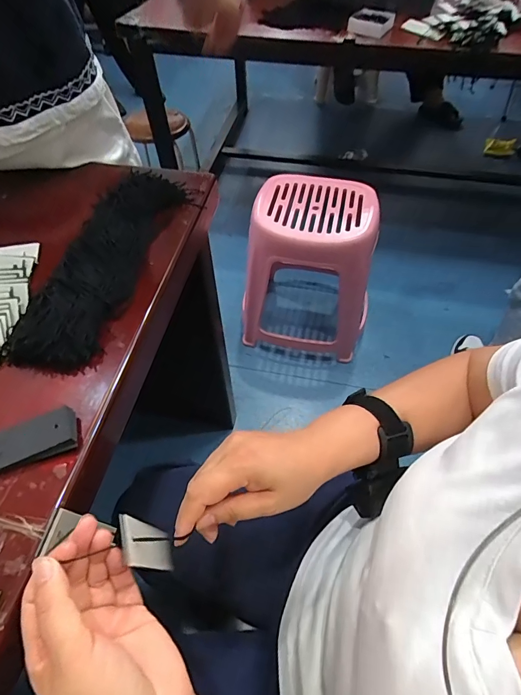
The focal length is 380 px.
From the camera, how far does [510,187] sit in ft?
5.65

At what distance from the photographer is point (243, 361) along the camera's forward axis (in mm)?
1218

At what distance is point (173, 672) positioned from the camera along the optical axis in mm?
231

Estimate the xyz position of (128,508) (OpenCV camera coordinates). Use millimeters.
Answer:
(-167, 203, 483)

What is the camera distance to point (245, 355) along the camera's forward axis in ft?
4.04

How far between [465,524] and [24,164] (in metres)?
0.66

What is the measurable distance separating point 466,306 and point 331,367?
0.55 meters

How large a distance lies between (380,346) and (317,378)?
0.23 metres

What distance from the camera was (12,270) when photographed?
1.328 ft

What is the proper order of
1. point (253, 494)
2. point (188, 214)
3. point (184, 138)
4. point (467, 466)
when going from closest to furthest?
point (467, 466) → point (253, 494) → point (188, 214) → point (184, 138)

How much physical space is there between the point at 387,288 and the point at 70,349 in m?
1.18

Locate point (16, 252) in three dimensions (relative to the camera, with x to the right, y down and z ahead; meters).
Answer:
(-0.275, -0.107, 0.434)

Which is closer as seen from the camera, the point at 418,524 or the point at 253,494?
the point at 418,524

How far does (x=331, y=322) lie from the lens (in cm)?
133.8

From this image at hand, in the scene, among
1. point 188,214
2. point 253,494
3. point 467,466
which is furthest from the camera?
point 188,214

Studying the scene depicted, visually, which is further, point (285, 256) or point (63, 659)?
point (285, 256)

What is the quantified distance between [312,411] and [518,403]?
2.973ft

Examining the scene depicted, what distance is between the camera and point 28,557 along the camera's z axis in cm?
26.6

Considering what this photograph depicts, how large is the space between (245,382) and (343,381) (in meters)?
0.30

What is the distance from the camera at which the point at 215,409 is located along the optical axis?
41.95 inches

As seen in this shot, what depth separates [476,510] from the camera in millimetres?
229

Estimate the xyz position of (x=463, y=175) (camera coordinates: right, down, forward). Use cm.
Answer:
(91.8, -78.0, 173.6)

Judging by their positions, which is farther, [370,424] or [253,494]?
[370,424]
